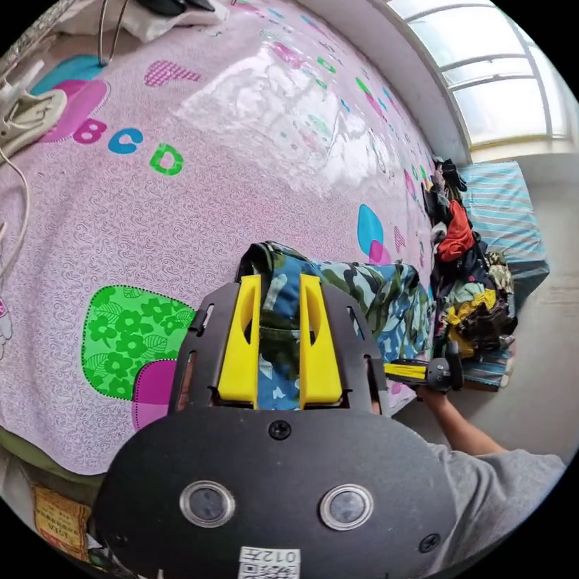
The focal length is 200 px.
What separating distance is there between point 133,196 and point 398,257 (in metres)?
0.675

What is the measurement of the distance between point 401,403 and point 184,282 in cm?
94.5

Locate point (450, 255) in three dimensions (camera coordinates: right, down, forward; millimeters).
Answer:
(881, -173, 863)

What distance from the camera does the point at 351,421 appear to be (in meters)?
0.050

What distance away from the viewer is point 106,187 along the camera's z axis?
131 millimetres

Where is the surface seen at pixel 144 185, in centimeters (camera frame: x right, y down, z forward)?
(-15.7, -11.4, 16.2)

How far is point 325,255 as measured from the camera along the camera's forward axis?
34.6 cm

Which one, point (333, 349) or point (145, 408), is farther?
point (145, 408)

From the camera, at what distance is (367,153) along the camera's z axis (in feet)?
1.599

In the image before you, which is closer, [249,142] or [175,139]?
[175,139]

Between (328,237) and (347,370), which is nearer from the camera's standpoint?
(347,370)

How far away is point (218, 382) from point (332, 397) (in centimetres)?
4.1

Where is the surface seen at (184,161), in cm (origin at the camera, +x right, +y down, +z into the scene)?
(-12.7, -15.8, 18.9)

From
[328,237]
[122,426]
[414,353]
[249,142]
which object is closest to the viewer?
[122,426]

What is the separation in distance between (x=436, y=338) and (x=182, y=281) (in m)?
1.404

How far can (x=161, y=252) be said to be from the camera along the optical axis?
0.597 ft

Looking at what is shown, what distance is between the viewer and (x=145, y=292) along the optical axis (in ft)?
0.563

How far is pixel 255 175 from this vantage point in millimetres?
254

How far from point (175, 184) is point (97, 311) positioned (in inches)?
6.43

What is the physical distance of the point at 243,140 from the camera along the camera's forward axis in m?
0.240

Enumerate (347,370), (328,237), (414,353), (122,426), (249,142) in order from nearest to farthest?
1. (347,370)
2. (122,426)
3. (249,142)
4. (328,237)
5. (414,353)

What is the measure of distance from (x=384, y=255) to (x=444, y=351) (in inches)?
42.84

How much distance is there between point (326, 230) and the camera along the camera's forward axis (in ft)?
1.143
